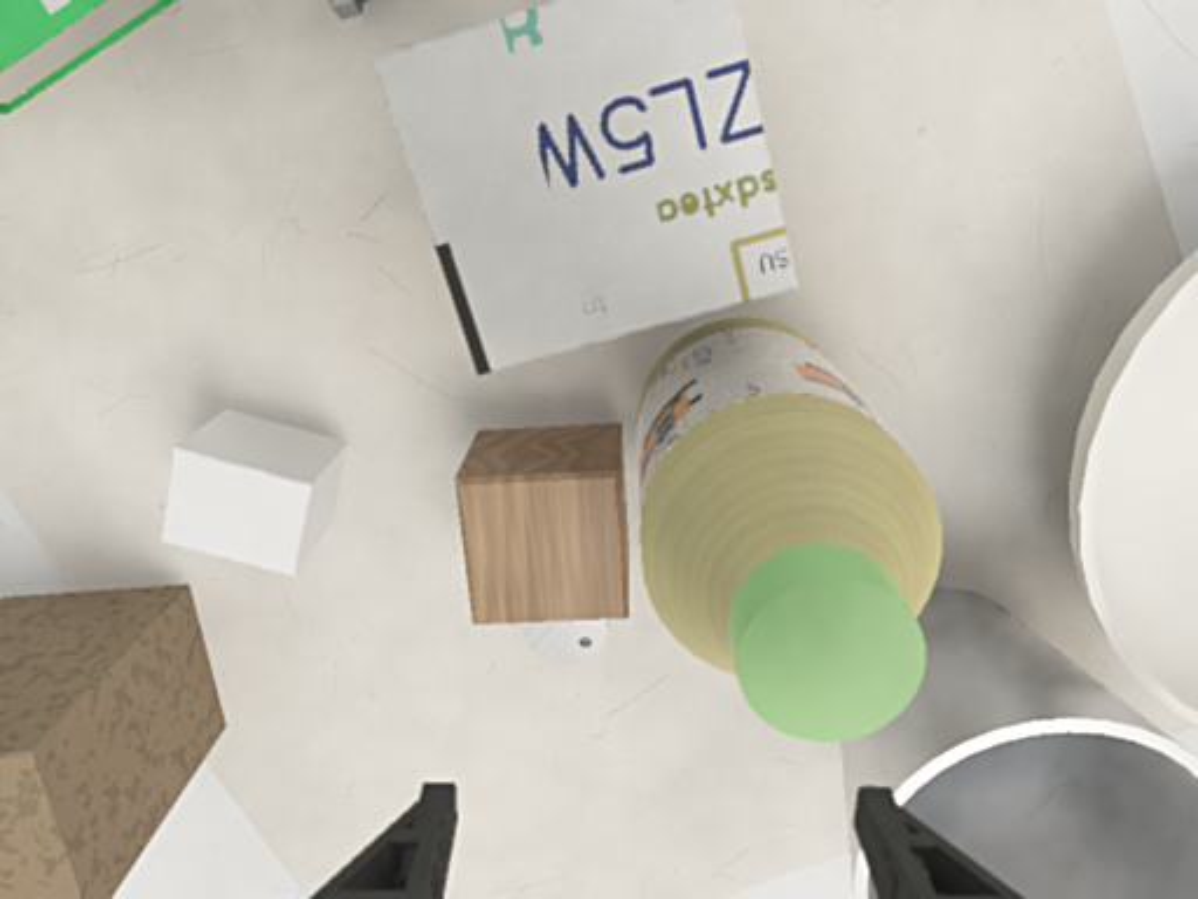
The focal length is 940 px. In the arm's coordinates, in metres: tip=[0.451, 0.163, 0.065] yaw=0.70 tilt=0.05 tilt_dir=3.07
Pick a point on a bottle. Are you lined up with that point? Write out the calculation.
Bottle: at (785, 530)
Going straight down, the gripper lands at: (648, 591)
Error right in the picture ≈ 0.023 m
Error up in the picture ≈ 0.024 m
Picture right, in the arm's axes = (cos(yaw), sin(yaw)) = (cos(0.70), sin(0.70)) = (0.765, 0.644)
Picture up, in the arm's axes = (-sin(yaw), cos(yaw)) = (-0.644, 0.765)
Move = error right × picture right + error up × picture up = 0.023 × (0.765, 0.644) + 0.024 × (-0.644, 0.765) = (0.002, 0.033) m
Goal = tip + move = (0.451, 0.163) + (0.002, 0.033) = (0.453, 0.196) m
Length of the move = √(0.002² + 0.033²) = 0.033 m
Lined up (within 0.02 m)? 0.033 ≥ 0.02, so no
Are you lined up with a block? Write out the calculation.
Block: at (546, 525)
Going straight down, the gripper lands at: (648, 591)
Error right in the picture ≈ -0.025 m
Error up in the picture ≈ -0.006 m, ignoring height (the point only appears above the landing spot because of the viewpoint)
Picture right, in the arm's axes = (cos(yaw), sin(yaw)) = (cos(0.70), sin(0.70)) = (0.765, 0.644)
Picture up, in the arm's axes = (-sin(yaw), cos(yaw)) = (-0.644, 0.765)
Move = error right × picture right + error up × picture up = -0.025 × (0.765, 0.644) + (-0.006) × (-0.644, 0.765) = (-0.015, -0.021) m
Goal = tip + move = (0.451, 0.163) + (-0.015, -0.021) = (0.436, 0.142) m
Length of the move = √((-0.015)² + (-0.021)²) = 0.026 m
Lined up (within 0.02 m)? 0.026 ≥ 0.02, so no
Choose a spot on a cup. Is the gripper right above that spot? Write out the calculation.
Cup: at (1040, 785)
Going straight down, the gripper lands at: (648, 591)
Error right in the picture ≈ 0.120 m
Error up in the picture ≈ -0.093 m
Picture right, in the arm's axes = (cos(yaw), sin(yaw)) = (cos(0.70), sin(0.70)) = (0.765, 0.644)
Picture up, in the arm's axes = (-sin(yaw), cos(yaw)) = (-0.644, 0.765)
Move = error right × picture right + error up × picture up = 0.120 × (0.765, 0.644) + (-0.093) × (-0.644, 0.765) = (0.152, 0.006) m
Goal = tip + move = (0.451, 0.163) + (0.152, 0.006) = (0.603, 0.169) m
Length of the move = √(0.152² + 0.006²) = 0.152 m
Lined up (within 0.02 m)? 0.152 ≥ 0.02, so no
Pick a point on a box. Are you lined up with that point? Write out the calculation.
Box: at (590, 172)
Going straight down, the gripper lands at: (648, 591)
Error right in the picture ≈ -0.013 m
Error up in the picture ≈ 0.080 m
Picture right, in the arm's axes = (cos(yaw), sin(yaw)) = (cos(0.70), sin(0.70)) = (0.765, 0.644)
Picture up, in the arm's axes = (-sin(yaw), cos(yaw)) = (-0.644, 0.765)
Move = error right × picture right + error up × picture up = -0.013 × (0.765, 0.644) + 0.080 × (-0.644, 0.765) = (-0.061, 0.053) m
Goal = tip + move = (0.451, 0.163) + (-0.061, 0.053) = (0.390, 0.216) m
Length of the move = √((-0.061)² + 0.053²) = 0.081 m
Lined up (within 0.02 m)? 0.081 ≥ 0.02, so no
